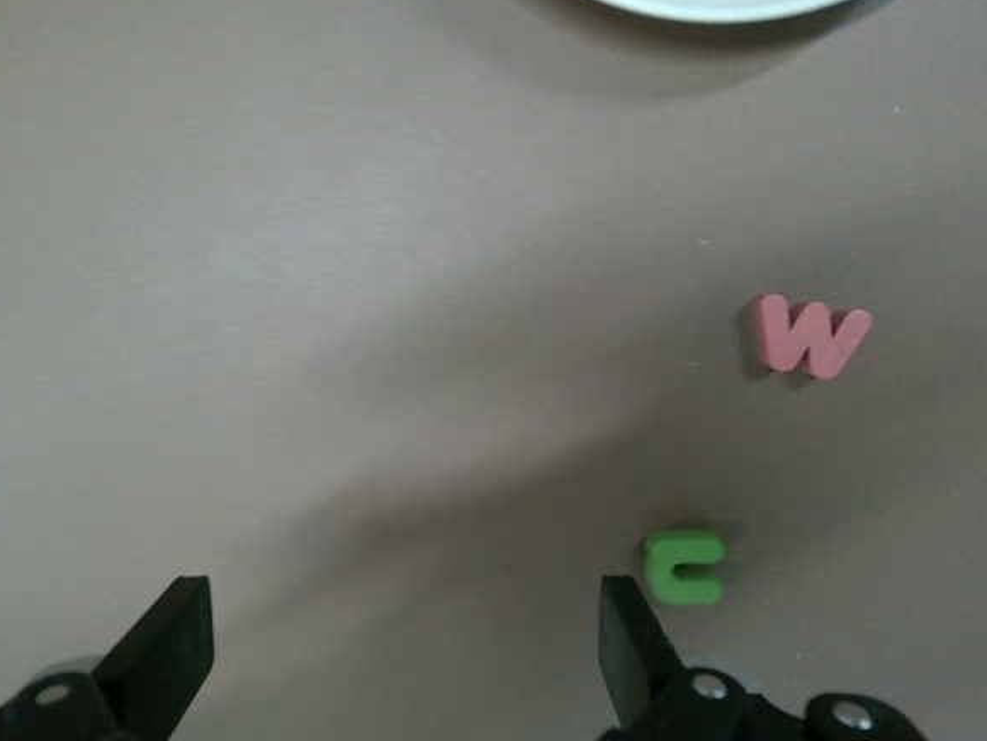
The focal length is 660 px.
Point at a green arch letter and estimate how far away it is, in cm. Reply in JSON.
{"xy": [683, 566], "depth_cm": 22.5}
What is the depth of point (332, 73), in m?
0.210
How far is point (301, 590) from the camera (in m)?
0.230
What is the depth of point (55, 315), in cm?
22.1
